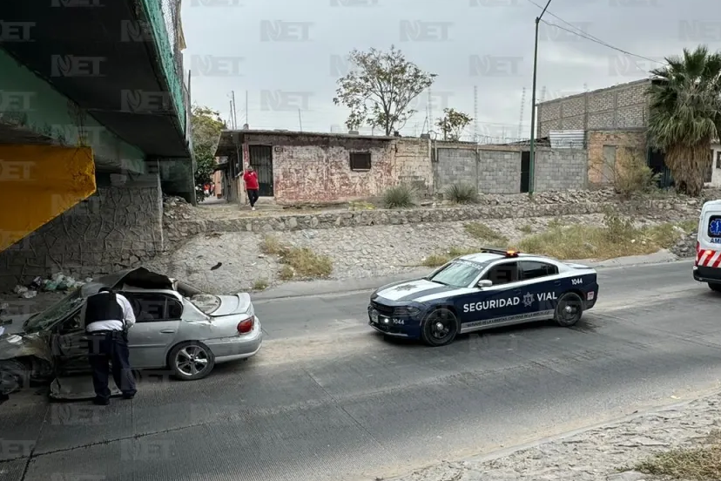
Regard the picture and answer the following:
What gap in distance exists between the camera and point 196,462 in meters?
5.50

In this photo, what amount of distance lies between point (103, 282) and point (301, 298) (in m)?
6.53

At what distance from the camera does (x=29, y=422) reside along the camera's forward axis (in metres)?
6.62

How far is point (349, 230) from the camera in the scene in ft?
63.4

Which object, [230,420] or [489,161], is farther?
[489,161]

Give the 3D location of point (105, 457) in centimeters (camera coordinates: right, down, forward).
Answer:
(-247, 212, 566)

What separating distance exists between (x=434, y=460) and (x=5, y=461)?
13.6ft

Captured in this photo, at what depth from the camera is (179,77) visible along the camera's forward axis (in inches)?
307

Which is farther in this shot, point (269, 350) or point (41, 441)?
point (269, 350)

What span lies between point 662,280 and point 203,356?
12749 millimetres

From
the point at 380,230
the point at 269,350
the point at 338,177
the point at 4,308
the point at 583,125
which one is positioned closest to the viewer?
the point at 269,350

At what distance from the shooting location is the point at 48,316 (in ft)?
26.7

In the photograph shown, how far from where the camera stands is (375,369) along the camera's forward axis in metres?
8.03

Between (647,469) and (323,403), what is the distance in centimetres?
375

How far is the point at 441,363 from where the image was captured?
816cm

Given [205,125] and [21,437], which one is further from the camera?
[205,125]

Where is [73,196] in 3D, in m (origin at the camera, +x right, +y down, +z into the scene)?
(-3.95, -0.61, 8.01)

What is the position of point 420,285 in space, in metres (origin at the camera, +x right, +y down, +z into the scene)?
(1.07, 0.79, 9.83)

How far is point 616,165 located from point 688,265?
12.3 metres

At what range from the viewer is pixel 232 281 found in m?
15.7

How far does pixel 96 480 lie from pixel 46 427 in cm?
164

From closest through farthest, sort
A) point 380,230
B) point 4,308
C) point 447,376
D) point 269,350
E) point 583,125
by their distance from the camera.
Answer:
point 447,376 < point 269,350 < point 4,308 < point 380,230 < point 583,125

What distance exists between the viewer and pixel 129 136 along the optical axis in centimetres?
1059
